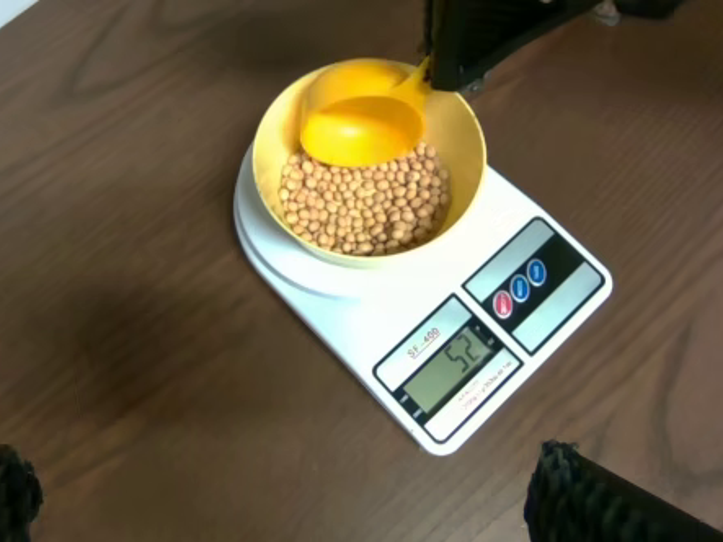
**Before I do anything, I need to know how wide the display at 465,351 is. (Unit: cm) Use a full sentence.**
The display at 465,351 is roughly 2.1cm across.

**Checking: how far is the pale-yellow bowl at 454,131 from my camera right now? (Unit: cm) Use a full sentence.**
The z-distance from the camera to the pale-yellow bowl at 454,131 is 28.9cm.

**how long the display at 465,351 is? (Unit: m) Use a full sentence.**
The length of the display at 465,351 is about 0.052m.

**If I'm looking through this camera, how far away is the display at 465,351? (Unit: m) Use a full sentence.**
Seen from the camera, the display at 465,351 lies at a depth of 0.298m.

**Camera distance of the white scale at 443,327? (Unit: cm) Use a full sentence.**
Relative to the camera, the white scale at 443,327 sits at a depth of 30.2cm.

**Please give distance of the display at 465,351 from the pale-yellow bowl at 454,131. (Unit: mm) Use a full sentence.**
From the display at 465,351 to the pale-yellow bowl at 454,131 it is 122mm.

